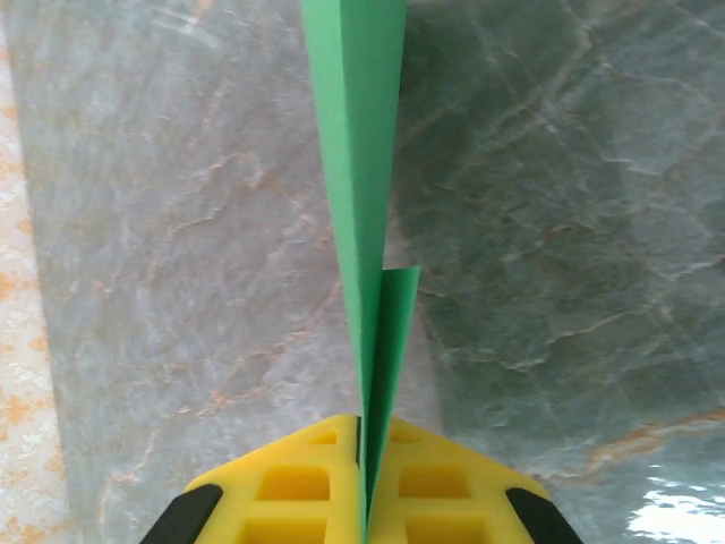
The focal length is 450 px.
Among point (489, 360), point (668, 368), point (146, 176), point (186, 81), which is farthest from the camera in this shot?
point (146, 176)

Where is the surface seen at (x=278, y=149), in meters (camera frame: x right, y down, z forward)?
(-0.035, -0.055, 0.196)

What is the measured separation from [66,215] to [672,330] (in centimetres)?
45.0

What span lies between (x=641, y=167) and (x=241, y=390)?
197mm

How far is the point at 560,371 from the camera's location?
123 millimetres

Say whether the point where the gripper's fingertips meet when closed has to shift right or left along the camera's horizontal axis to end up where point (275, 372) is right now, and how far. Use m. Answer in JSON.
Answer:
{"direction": "left", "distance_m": 0.039}

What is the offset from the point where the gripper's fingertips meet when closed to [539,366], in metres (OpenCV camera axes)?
(0.051, -0.008, 0.033)

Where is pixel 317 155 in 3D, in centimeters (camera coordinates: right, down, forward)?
(-1.6, -4.7, 17.9)

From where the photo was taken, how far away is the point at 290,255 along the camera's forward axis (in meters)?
0.196

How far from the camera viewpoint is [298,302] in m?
0.195

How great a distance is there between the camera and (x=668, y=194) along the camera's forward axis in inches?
4.09

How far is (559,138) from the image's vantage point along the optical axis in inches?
4.69

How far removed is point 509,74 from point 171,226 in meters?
0.210

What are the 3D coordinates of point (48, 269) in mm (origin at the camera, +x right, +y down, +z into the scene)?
(-314, -4, 448)

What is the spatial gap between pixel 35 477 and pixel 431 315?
564 mm

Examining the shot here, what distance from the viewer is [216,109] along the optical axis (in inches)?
8.88

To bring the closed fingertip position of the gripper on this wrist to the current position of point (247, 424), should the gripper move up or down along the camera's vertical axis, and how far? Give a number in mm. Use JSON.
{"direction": "down", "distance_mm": 43}

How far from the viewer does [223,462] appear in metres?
0.247

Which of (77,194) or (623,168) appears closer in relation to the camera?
(623,168)

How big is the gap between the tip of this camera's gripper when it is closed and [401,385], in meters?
0.069

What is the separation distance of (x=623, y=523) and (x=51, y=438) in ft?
1.958

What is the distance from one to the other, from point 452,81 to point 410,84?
16mm

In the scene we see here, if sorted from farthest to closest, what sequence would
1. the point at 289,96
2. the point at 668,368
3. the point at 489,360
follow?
1. the point at 289,96
2. the point at 489,360
3. the point at 668,368

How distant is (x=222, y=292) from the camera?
234mm

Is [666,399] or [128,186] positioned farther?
[128,186]

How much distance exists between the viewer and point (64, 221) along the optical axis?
15.88 inches

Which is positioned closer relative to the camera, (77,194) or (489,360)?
(489,360)
